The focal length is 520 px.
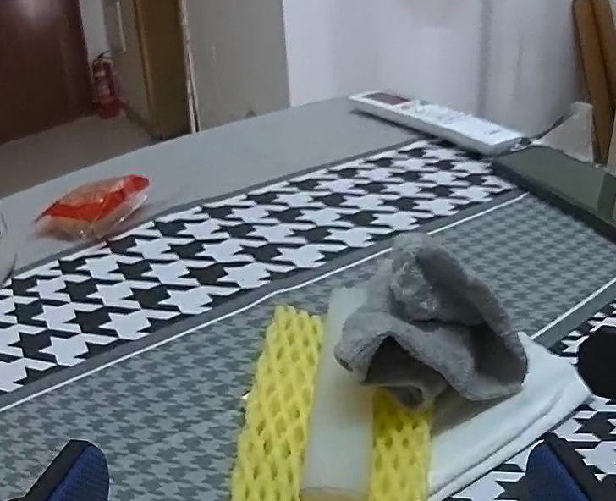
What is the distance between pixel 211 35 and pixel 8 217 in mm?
1515

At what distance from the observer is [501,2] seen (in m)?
1.612

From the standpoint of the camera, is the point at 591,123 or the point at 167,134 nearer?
the point at 591,123

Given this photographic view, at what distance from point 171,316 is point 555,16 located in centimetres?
210.3

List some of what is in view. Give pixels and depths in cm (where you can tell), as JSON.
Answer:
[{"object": "yellow foam net", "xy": [278, 424]}, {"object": "grey sock", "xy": [435, 331], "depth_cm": 18.9}, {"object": "smooth white foam stick", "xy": [338, 424], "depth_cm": 17.0}]

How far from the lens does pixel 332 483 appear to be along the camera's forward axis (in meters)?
0.149

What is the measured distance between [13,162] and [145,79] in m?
1.055

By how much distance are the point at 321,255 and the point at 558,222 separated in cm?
16.4

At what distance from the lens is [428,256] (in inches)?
7.28

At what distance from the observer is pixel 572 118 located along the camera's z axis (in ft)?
6.138

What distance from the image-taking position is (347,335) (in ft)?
0.561

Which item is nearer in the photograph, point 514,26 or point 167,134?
point 514,26

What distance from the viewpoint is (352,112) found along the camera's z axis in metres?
0.542

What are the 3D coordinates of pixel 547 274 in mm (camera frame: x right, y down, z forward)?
(137, 12, 277)

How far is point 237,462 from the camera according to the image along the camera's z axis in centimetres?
16.8

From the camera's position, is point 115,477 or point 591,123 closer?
point 115,477

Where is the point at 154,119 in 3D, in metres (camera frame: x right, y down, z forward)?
(-0.843, -0.729, 2.732)

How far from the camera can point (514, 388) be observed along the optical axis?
19.4 centimetres
